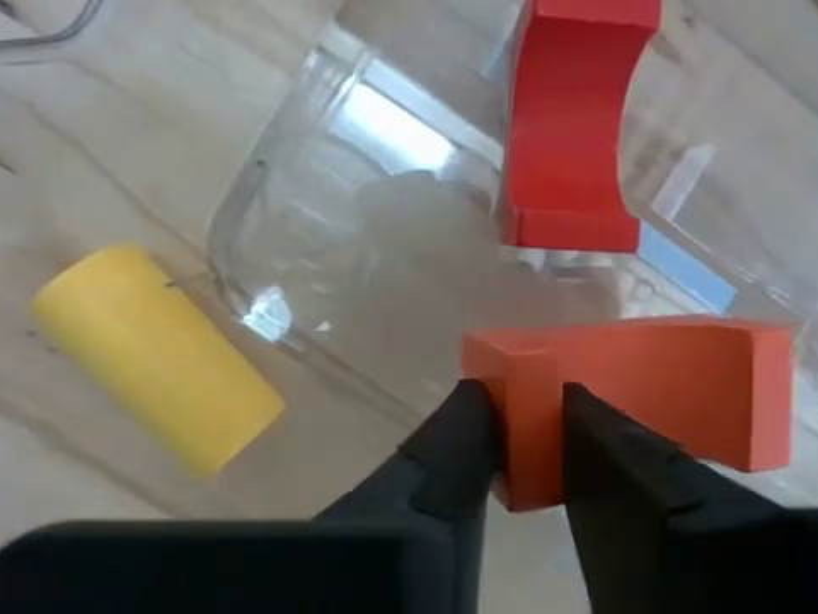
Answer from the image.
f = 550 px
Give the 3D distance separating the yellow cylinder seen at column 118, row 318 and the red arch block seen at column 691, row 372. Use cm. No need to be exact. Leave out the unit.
14
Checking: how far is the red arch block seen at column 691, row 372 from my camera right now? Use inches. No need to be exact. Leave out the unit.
5
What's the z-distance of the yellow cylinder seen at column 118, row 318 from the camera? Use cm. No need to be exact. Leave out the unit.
13
